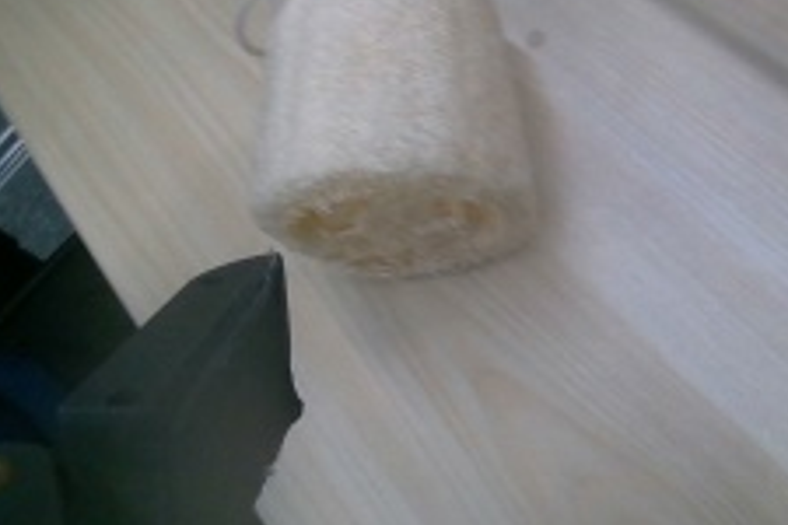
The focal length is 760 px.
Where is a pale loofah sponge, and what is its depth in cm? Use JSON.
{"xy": [394, 190], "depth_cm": 15.9}
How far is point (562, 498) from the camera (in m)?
0.184
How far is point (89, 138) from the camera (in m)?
0.277
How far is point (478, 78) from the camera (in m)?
0.170
